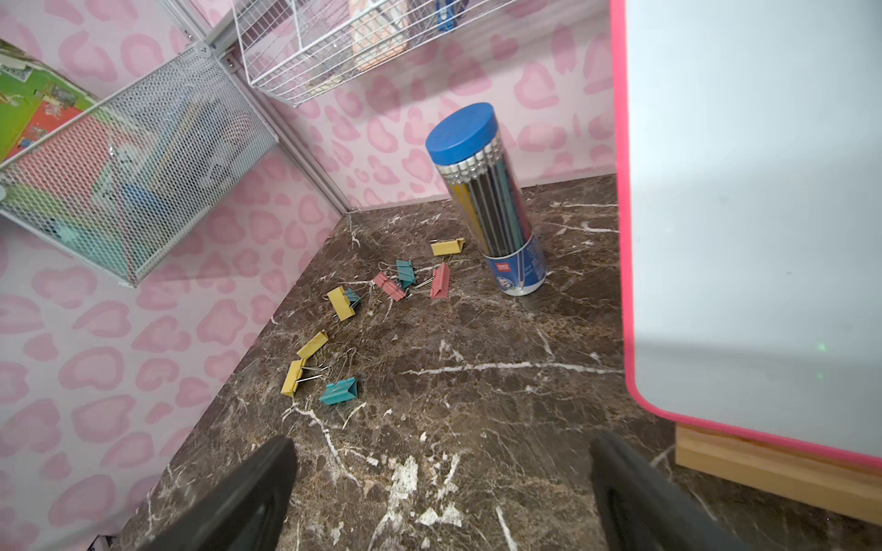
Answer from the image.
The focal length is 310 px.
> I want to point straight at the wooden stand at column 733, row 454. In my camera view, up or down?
down
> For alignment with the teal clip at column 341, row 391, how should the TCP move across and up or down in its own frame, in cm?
13.3 to the left / 22.9 down
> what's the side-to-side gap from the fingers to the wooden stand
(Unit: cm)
17.2 to the right
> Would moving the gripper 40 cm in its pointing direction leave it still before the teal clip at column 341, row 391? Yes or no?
No
